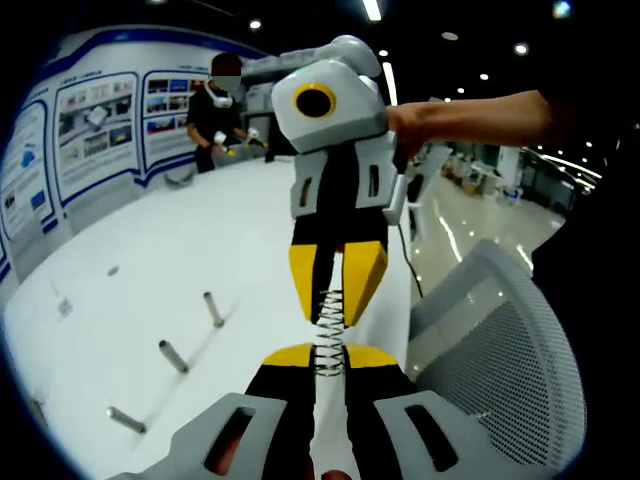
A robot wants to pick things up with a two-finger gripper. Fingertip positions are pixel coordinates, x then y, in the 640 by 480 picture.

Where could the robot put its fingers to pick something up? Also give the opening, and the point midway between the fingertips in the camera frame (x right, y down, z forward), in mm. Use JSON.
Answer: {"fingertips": [[157, 370], [192, 346]], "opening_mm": 57, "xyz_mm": [-170, 129, 172]}

